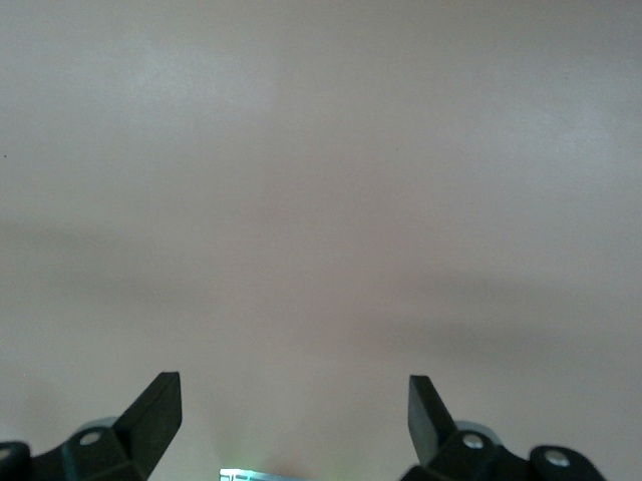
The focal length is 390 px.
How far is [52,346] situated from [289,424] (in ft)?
1.310

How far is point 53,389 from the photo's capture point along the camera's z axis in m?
0.630

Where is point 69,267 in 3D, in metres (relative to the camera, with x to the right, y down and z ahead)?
(-0.386, 0.038, 0.586)

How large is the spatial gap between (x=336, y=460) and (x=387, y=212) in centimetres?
41.6

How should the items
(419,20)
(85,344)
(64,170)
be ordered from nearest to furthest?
(419,20), (64,170), (85,344)

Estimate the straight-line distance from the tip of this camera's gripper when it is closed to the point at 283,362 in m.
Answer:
0.460

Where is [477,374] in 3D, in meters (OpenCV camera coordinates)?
(0.237, 0.203, 0.592)

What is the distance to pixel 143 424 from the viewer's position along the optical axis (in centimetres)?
11.8

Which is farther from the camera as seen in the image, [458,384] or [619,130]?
[458,384]

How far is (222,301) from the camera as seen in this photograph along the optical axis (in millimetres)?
587

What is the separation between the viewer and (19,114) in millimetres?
543

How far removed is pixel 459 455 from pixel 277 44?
1.731 ft

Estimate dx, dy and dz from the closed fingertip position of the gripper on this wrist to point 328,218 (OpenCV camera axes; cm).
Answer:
(1.8, -9.3, 39.1)

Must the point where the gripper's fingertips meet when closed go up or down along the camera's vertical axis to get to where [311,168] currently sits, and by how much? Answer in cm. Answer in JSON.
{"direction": "up", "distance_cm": 16.2}

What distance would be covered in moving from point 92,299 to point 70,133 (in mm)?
247

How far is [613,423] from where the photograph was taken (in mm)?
598

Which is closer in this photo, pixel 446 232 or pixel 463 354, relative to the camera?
pixel 446 232

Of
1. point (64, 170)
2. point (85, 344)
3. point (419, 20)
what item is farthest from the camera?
point (85, 344)

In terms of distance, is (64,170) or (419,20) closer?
(419,20)

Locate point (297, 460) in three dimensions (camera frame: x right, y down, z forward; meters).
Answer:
(-0.043, 0.362, 0.638)

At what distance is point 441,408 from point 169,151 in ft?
1.722

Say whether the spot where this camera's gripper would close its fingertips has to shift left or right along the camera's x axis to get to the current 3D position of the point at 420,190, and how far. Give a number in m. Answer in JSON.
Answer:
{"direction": "right", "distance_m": 0.146}

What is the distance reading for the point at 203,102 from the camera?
529 mm

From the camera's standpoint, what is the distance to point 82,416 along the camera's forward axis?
25.13 inches

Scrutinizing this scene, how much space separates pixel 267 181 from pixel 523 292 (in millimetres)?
403

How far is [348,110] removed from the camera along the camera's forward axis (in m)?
0.523

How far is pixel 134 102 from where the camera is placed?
533mm
